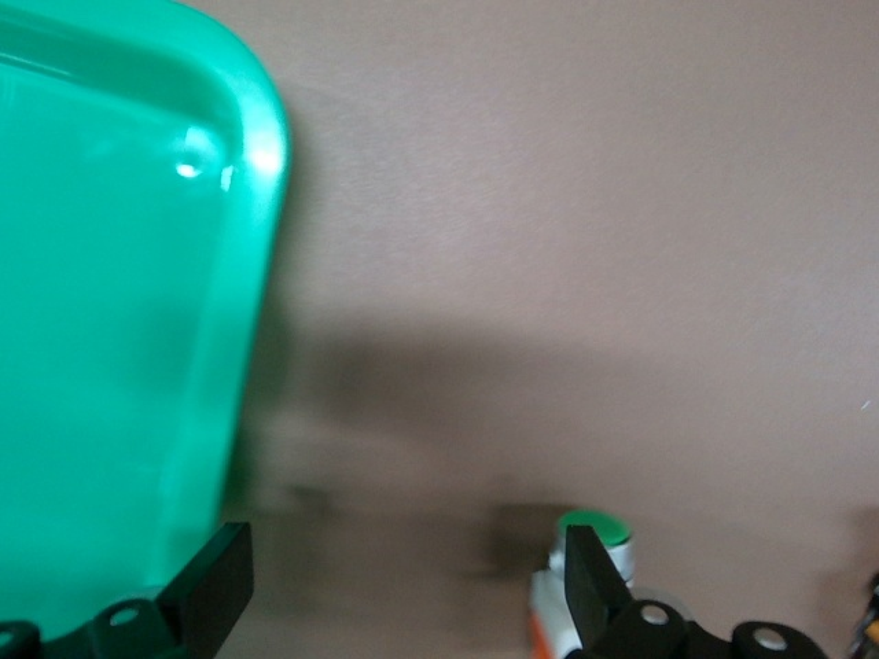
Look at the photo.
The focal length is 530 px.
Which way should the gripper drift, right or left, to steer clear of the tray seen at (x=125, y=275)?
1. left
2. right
2.
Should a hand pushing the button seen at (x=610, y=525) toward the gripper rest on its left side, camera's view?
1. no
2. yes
1.
